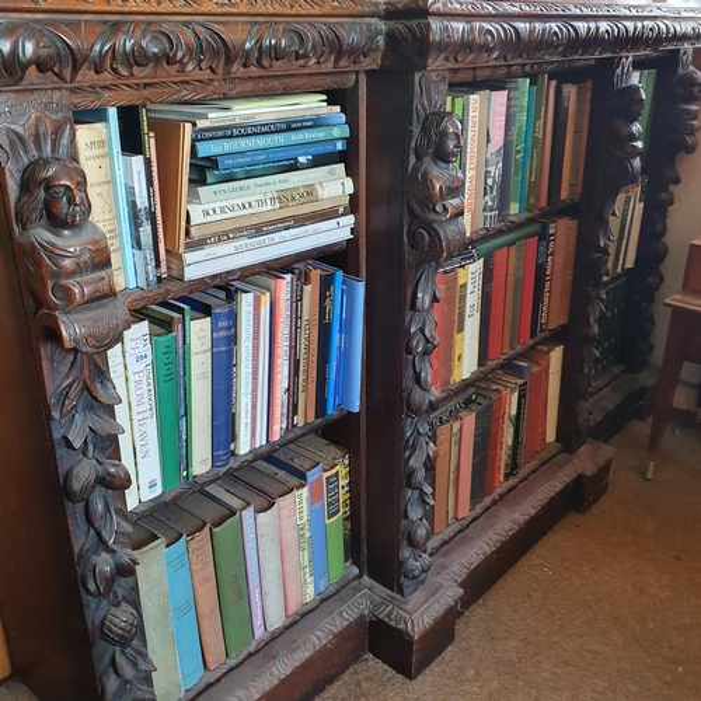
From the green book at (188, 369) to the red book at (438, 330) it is 0.53 meters.
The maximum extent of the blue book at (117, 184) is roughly 0.23 meters.
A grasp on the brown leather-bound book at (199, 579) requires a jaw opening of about 0.04 meters.
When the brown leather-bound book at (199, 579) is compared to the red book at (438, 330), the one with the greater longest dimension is the brown leather-bound book.
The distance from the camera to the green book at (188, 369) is 1.63 meters.
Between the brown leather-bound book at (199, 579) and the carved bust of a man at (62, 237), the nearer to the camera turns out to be the carved bust of a man.
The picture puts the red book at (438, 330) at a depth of 1.99 meters.
